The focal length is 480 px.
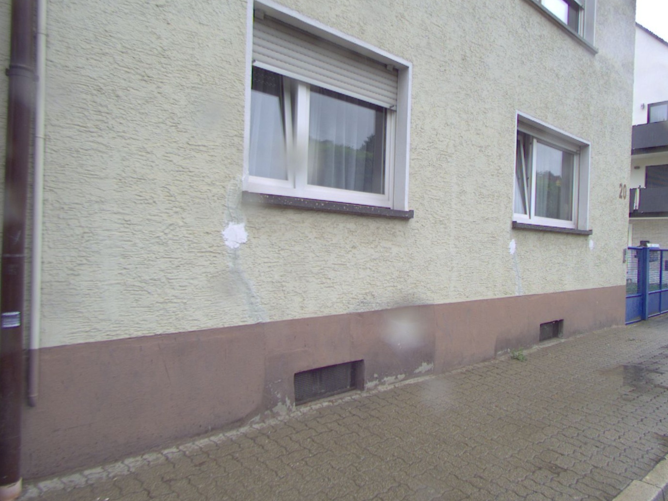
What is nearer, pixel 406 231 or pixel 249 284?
pixel 249 284

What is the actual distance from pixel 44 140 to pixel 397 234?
2.97 metres

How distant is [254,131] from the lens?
13.4 ft

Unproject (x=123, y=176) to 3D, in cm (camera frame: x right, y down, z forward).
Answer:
(-128, -44, 296)

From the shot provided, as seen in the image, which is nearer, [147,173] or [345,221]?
[147,173]

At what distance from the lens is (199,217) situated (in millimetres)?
3288

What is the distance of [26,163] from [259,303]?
168 cm

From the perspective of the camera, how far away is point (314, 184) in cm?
456

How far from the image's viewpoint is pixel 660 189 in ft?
69.8

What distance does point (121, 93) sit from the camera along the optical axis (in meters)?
2.93

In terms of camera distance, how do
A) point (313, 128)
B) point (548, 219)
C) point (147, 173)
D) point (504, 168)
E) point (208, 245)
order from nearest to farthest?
point (147, 173) → point (208, 245) → point (313, 128) → point (504, 168) → point (548, 219)

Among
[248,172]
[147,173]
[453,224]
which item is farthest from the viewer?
[453,224]

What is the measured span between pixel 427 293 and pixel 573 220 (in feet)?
13.7

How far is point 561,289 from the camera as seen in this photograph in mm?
6976

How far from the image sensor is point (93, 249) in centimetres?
285

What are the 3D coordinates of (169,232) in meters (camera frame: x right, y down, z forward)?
(-1.06, -0.11, 3.14)

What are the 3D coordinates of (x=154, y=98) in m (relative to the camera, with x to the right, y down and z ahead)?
(-1.13, -0.92, 3.07)

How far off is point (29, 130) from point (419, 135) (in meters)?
3.37

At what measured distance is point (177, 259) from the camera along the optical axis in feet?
10.5

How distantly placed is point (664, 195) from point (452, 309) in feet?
69.1

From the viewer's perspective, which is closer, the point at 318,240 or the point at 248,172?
the point at 248,172

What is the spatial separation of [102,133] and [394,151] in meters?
2.80

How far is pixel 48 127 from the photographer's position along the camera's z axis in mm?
2665
